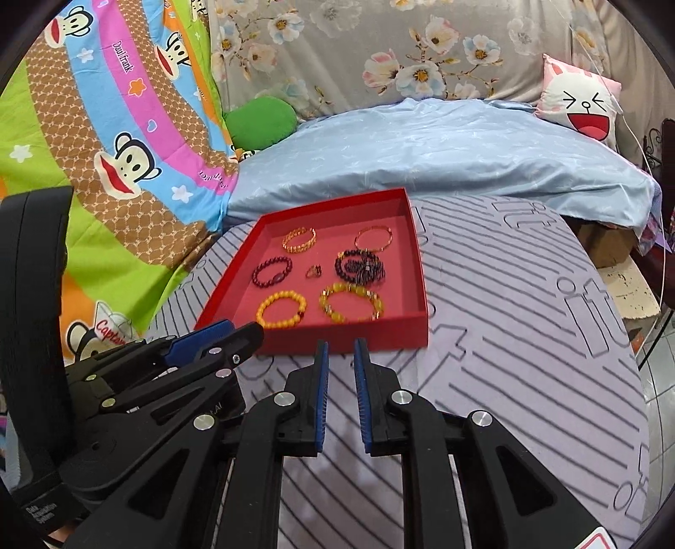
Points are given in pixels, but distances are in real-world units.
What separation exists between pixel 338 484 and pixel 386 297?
0.193 metres

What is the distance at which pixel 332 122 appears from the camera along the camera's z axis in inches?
39.18

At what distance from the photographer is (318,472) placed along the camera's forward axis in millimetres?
170

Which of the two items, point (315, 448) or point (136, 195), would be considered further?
point (136, 195)

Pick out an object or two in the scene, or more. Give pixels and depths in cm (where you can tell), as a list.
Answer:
- red tray (382, 336): 22.0 cm
- thin gold bangle (373, 239)
- dark red bead bracelet (272, 273)
- small ring (314, 271)
- chunky amber bracelet (351, 303)
- gold chain cuff (300, 240)

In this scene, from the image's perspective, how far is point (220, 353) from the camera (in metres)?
0.109

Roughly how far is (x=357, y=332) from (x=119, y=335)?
0.460 metres

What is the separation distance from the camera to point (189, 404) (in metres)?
0.068

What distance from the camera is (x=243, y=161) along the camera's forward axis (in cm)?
92.0

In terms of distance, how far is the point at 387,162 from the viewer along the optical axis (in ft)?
1.636

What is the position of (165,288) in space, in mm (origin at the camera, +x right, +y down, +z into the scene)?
(-359, 8, 455)

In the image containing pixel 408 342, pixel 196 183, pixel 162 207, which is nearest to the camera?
pixel 408 342

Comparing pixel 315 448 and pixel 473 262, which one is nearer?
pixel 315 448

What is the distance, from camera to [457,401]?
7.12 inches

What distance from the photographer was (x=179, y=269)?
48.0 centimetres

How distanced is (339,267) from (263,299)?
0.109m

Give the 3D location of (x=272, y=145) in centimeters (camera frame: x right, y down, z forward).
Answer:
(-28.9, -60.2, 100.3)

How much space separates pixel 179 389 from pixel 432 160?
0.537 meters
